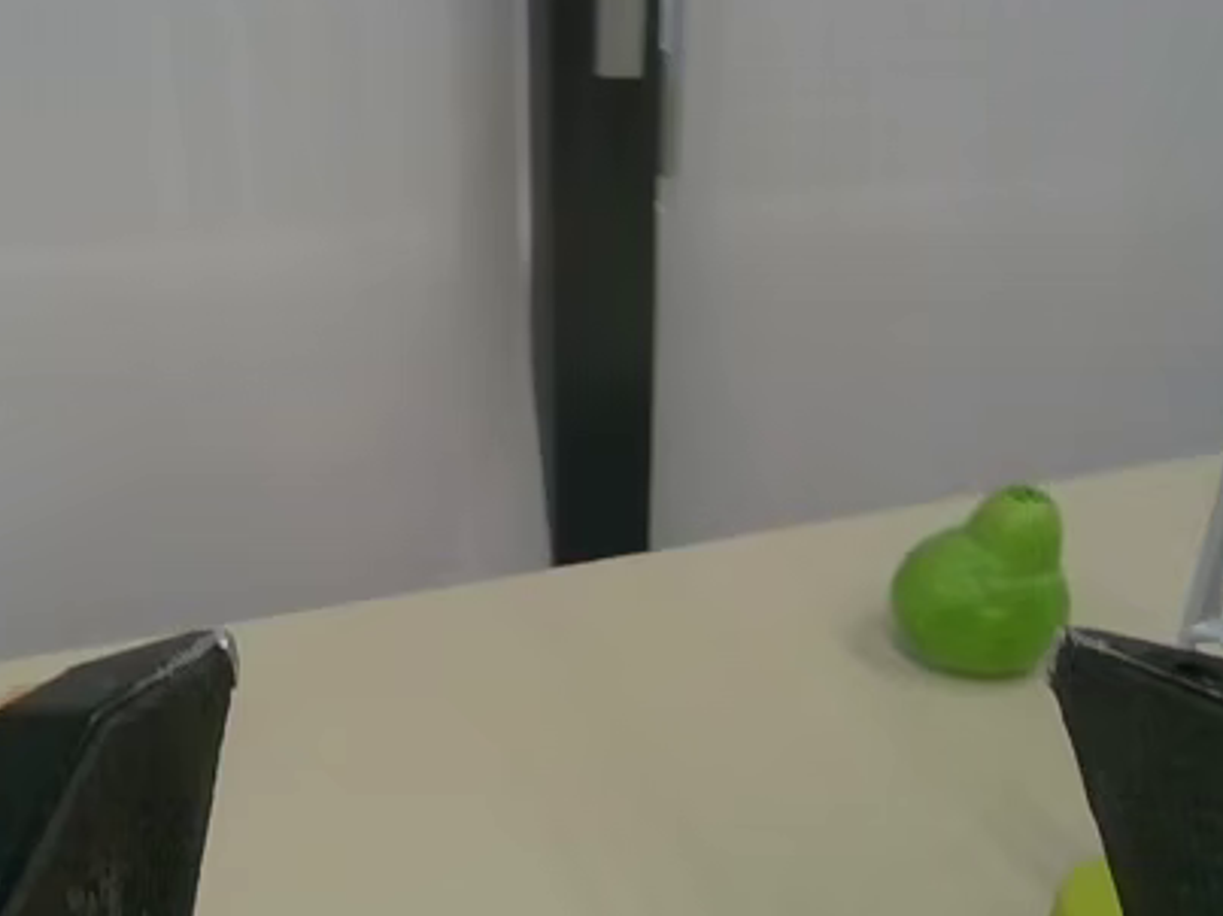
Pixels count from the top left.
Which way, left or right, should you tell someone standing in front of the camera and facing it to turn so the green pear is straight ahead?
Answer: Left
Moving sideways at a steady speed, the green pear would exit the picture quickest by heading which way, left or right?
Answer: Right
